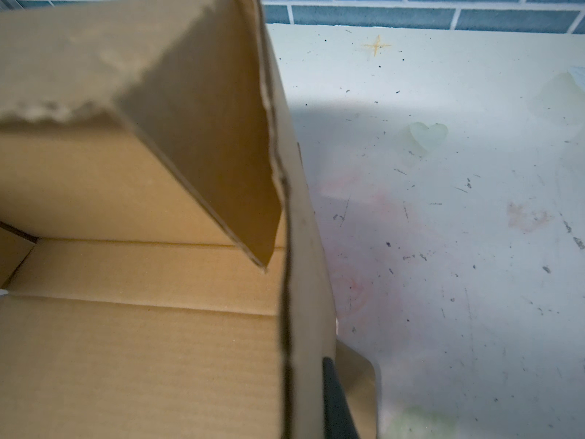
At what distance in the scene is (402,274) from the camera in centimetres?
17.7

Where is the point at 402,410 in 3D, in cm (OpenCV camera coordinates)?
(6.8, 11.0, 14.2)

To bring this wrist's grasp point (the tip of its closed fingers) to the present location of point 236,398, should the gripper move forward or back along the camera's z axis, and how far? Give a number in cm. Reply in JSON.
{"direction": "forward", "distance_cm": 6.9}

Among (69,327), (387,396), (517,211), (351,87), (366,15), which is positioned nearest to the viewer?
(387,396)

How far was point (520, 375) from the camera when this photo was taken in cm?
13.6

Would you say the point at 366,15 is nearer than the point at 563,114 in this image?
No

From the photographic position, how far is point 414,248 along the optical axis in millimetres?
183

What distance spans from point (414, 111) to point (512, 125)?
87mm

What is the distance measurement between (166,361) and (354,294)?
0.14 m

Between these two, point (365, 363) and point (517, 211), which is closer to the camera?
point (365, 363)

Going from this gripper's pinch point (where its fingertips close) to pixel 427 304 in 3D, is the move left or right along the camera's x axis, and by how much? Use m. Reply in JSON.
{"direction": "right", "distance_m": 0.088}

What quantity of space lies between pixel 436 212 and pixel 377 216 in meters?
0.05

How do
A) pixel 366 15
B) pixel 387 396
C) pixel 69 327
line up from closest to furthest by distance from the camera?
1. pixel 387 396
2. pixel 69 327
3. pixel 366 15

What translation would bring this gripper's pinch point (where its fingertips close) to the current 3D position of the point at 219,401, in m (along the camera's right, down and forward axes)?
(-0.055, 0.057, 0.070)

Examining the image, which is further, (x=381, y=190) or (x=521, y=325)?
(x=381, y=190)

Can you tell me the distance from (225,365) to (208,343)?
0.062 ft

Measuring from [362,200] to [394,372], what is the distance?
123 mm

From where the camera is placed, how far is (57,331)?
20.0 centimetres

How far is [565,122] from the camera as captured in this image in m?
0.20

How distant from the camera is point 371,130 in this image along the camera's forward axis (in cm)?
24.1

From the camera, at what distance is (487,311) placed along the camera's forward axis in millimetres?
155

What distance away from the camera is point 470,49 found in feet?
0.86

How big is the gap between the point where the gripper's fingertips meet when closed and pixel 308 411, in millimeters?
33

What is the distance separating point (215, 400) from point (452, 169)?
0.25 meters

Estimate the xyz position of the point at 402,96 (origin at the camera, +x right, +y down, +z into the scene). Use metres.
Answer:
(0.116, -0.120, 0.253)

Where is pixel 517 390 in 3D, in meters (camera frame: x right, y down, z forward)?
(0.137, 0.097, 0.134)

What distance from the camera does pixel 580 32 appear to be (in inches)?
10.32
